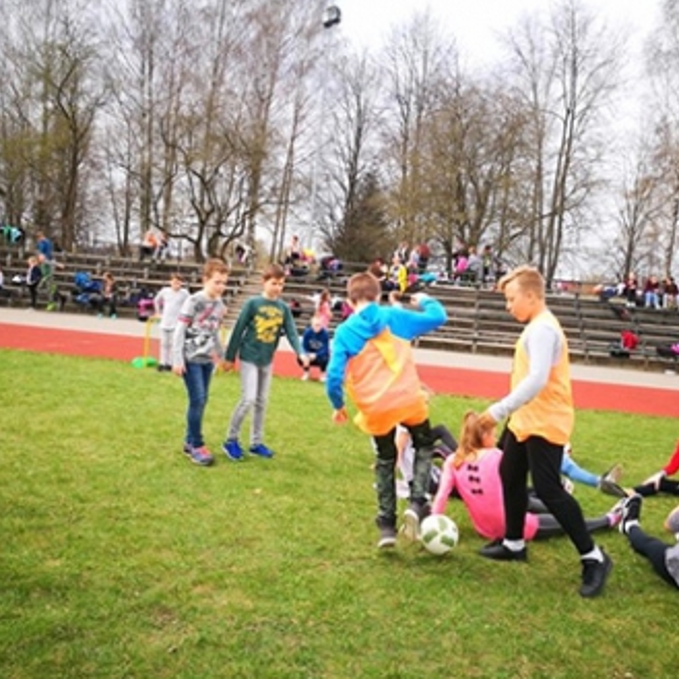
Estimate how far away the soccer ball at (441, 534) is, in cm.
452.7
